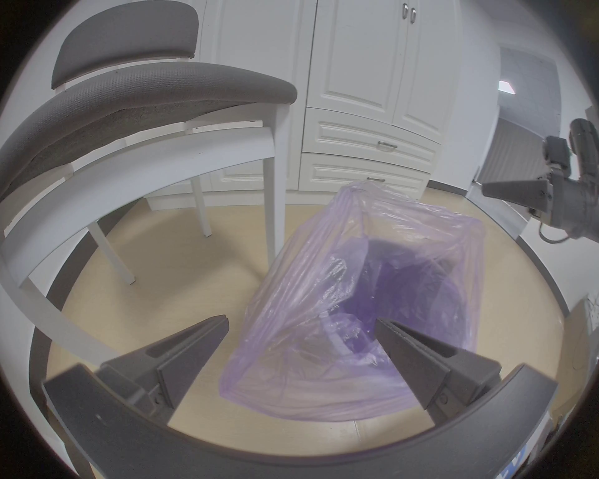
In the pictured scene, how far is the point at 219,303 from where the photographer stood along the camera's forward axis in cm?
38.6

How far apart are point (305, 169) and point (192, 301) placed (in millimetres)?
655

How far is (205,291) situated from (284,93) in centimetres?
47.3

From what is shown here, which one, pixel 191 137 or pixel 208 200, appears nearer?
pixel 191 137

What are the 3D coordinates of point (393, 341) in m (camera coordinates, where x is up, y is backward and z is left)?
(-0.052, -0.067, -0.049)

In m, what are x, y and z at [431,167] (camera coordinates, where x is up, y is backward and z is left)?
(0.424, -0.726, -0.778)

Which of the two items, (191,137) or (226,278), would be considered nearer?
(191,137)

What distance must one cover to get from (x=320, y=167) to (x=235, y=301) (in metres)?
0.629

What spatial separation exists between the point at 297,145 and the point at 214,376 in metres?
0.788

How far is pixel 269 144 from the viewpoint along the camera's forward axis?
0.181m

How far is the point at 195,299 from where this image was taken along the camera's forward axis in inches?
14.98

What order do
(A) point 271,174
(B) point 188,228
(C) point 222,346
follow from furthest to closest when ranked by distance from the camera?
(B) point 188,228, (C) point 222,346, (A) point 271,174

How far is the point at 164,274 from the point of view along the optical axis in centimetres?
42.3

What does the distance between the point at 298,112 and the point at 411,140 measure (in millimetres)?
574

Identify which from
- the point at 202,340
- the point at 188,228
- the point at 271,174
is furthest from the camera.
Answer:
the point at 188,228

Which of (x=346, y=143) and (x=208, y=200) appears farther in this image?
(x=208, y=200)

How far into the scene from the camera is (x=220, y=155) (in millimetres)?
139

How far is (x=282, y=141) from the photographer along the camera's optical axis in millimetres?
192

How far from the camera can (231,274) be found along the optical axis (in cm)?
45.9

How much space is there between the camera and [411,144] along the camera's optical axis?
63.3 centimetres

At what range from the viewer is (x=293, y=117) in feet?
1.760

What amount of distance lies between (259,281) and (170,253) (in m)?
0.359

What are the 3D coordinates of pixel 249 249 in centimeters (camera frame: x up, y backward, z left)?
(-3.4, -54.7, 17.1)
